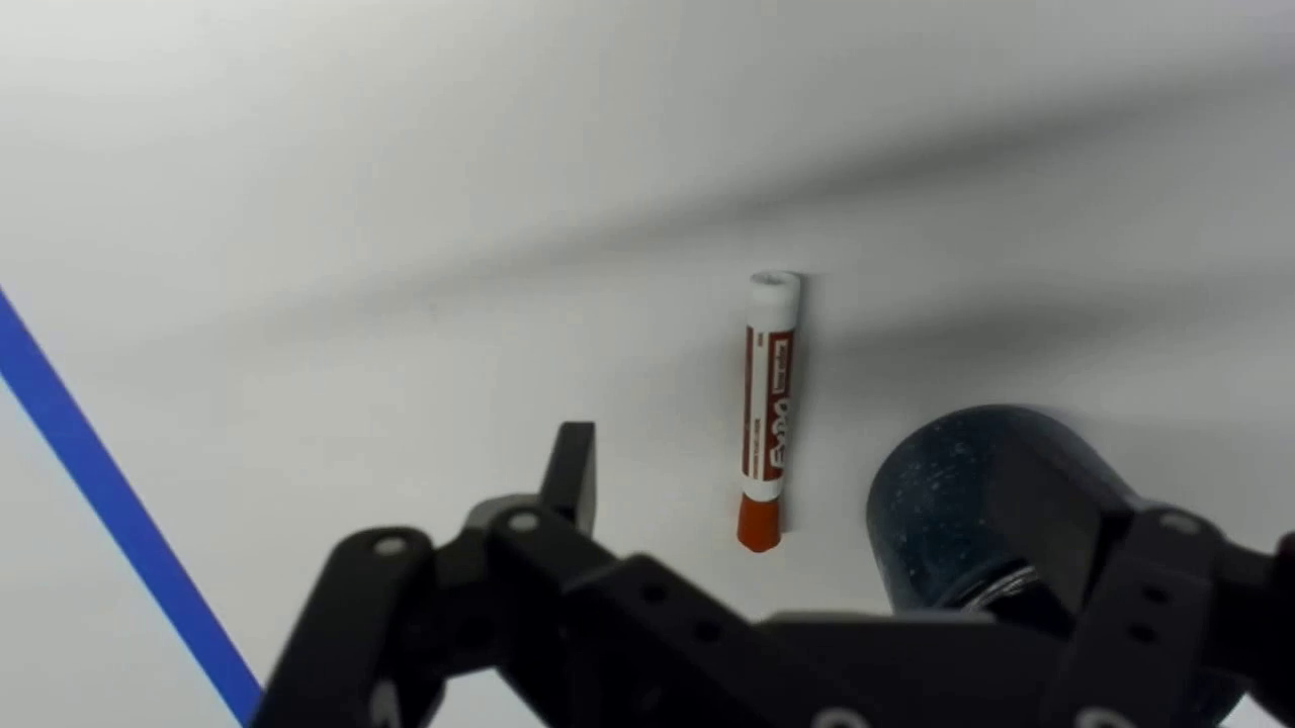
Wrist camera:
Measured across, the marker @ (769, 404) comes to 19 millimetres.
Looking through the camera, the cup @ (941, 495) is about 258 millimetres away.
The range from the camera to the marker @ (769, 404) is 283 millimetres.
